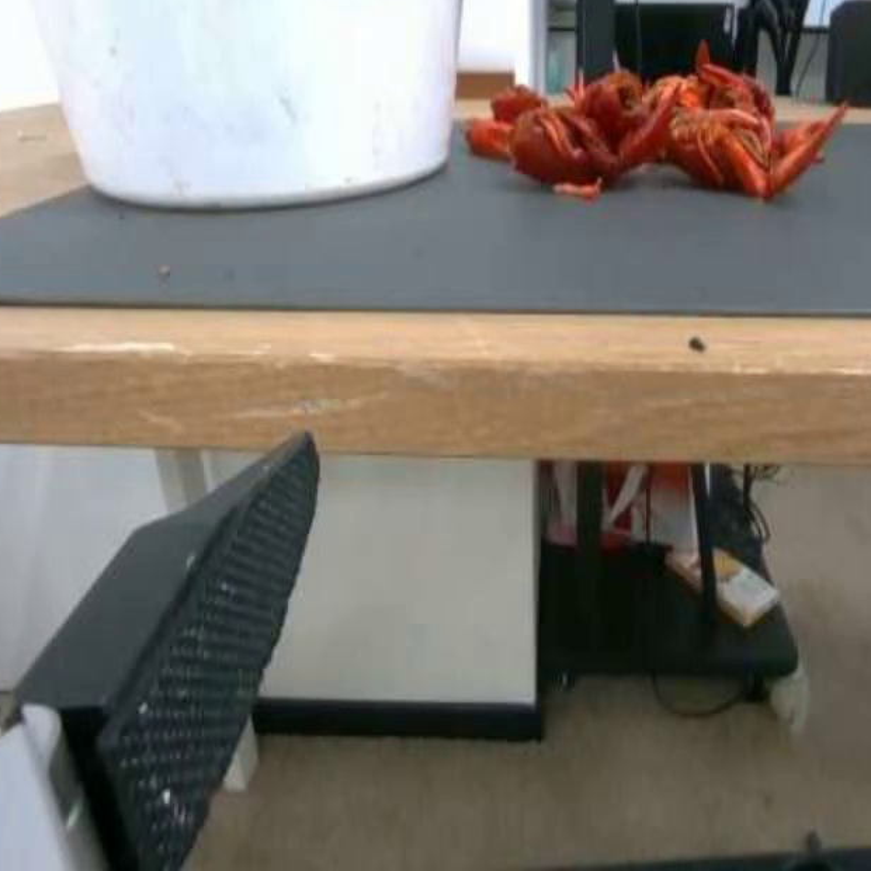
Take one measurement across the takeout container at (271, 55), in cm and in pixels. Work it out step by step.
Real span ~ 17.7 cm
Opposite edges: (49, 55), (455, 55)
Apparent span = 455 - 49 = 406 px
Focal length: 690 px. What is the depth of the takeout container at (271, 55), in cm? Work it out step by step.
Depth = focal length * real span / apparent span = 690 * 17.7 / 406 = 30.1 cm
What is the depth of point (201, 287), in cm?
21.9
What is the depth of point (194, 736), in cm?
7.9
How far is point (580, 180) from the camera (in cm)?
32.7
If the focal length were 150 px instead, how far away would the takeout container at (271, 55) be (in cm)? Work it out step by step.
Depth = focal length * real span / apparent span = 150 * 17.7 / 406 = 6.5 cm
